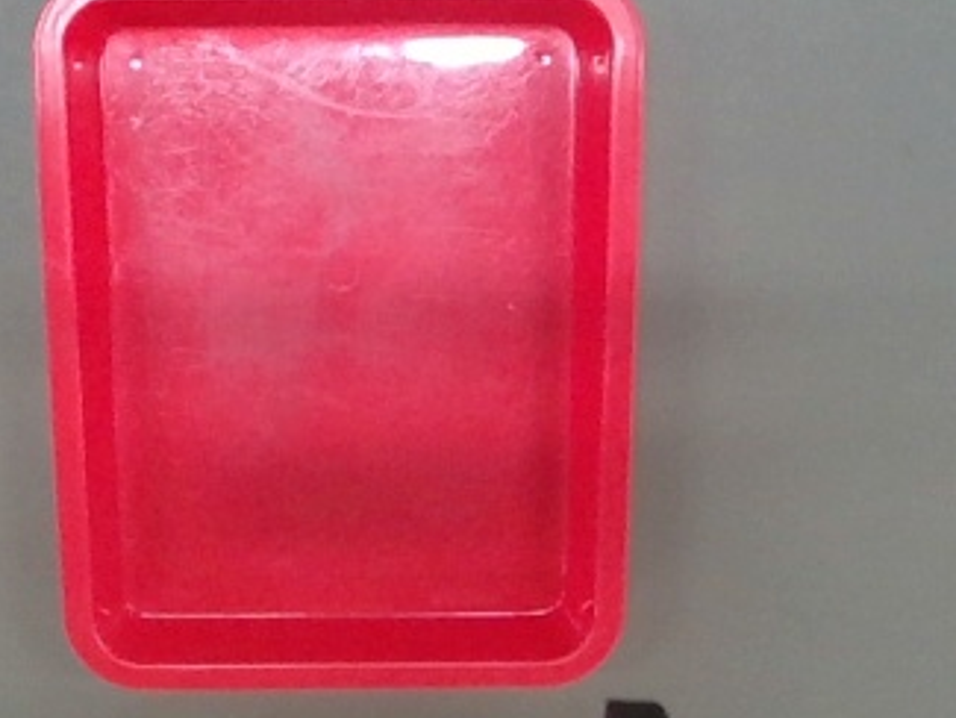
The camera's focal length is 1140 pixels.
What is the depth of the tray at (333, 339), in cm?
51.3
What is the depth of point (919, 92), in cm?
52.2
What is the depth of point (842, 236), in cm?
53.4
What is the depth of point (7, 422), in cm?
55.0
